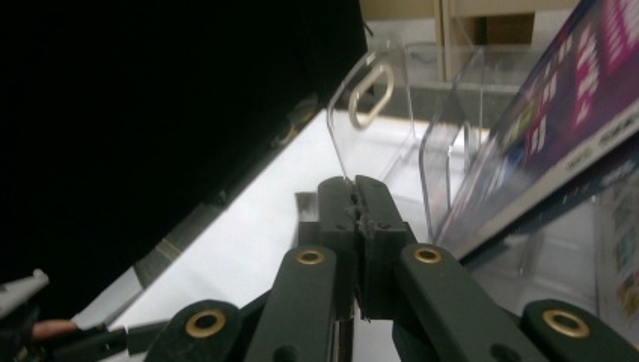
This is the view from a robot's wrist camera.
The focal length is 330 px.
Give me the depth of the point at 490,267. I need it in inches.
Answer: The point at 490,267 sits about 10.8in away.
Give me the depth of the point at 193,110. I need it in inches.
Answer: The point at 193,110 sits about 49.3in away.
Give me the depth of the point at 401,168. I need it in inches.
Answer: The point at 401,168 sits about 15.4in away.
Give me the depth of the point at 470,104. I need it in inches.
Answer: The point at 470,104 sits about 13.5in away.
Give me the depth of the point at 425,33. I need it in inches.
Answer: The point at 425,33 sits about 83.5in away.
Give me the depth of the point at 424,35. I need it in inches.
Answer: The point at 424,35 sits about 83.5in away.
